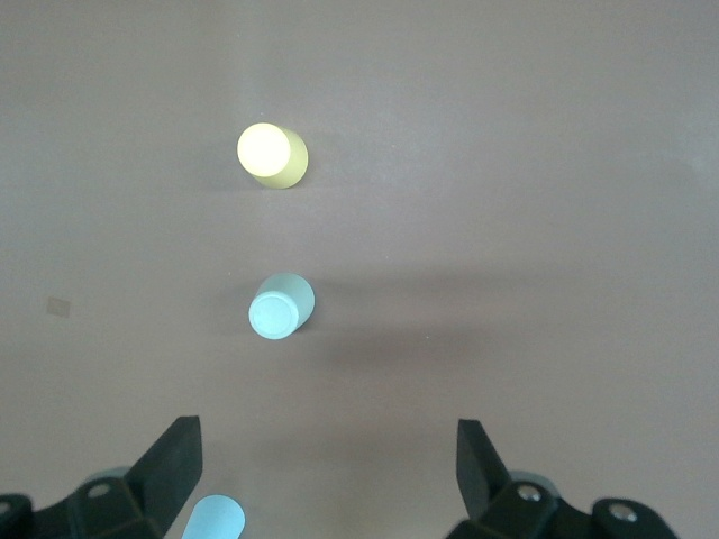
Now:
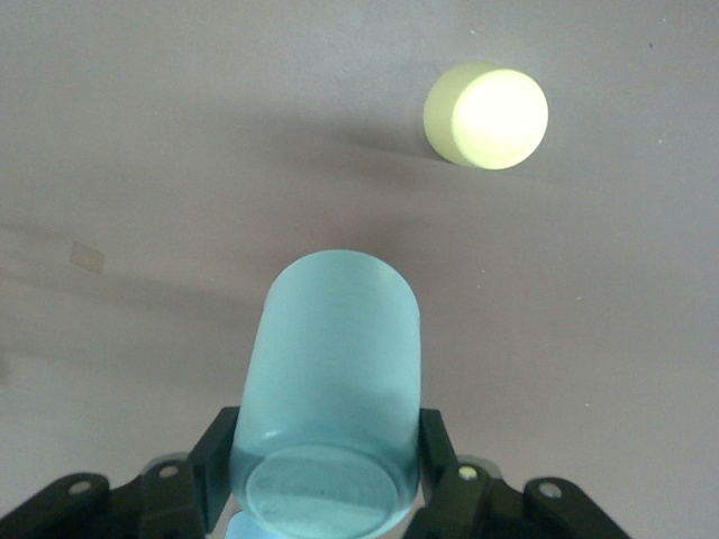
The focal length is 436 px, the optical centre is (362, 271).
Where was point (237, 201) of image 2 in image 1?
[149, 244]
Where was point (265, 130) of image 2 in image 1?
[158, 196]
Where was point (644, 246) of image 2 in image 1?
[413, 211]
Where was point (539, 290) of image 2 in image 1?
[358, 257]
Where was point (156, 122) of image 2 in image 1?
[92, 207]
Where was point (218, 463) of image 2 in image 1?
on the gripper
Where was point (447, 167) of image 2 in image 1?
[272, 192]
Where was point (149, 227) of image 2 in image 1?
[97, 275]
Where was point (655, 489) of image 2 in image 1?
[509, 397]
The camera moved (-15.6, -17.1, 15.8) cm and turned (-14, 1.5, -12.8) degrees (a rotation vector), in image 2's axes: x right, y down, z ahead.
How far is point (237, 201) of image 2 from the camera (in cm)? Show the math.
Same point in image 1: (149, 244)
Lens distortion: small
With the camera's turn undone = (149, 244) rotated by (14, -1.5, 12.8) degrees = (146, 80)
Shift in y = 80 - 201 = -121 px
Pixels from centre = 80 - 271 = -191 px
Depth = (focal length * move down - pixels from centre * move ahead) / shift = (436 * (-17.1) - (-191) * 15.8) / (-121) = (-7455.6 - (-3017.8)) / (-121) = -4437.8 / (-121) = 36.7 cm
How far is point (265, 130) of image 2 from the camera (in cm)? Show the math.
Same point in image 1: (158, 196)
Lens distortion: small
With the camera's turn undone = (158, 196) rotated by (14, -1.5, 12.8) degrees = (161, 27)
Shift in x = 161 - 265 = -104 px
Pixels from centre = 161 - 362 = -201 px
Depth = (focal length * move right - pixels from centre * move ahead) / shift = (436 * (-15.6) - (-201) * 15.8) / (-104) = (-6801.6 - (-3175.8)) / (-104) = -3625.8 / (-104) = 34.9 cm
